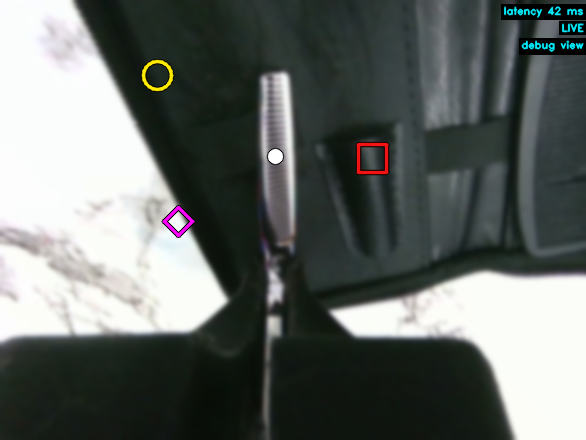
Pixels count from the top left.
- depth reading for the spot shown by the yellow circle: 10.9 centimetres
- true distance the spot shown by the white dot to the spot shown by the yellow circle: 4.4 centimetres
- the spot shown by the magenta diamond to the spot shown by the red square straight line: 7.9 centimetres
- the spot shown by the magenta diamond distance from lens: 14.3 centimetres
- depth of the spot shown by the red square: 12.5 centimetres
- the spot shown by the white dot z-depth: 12.4 centimetres
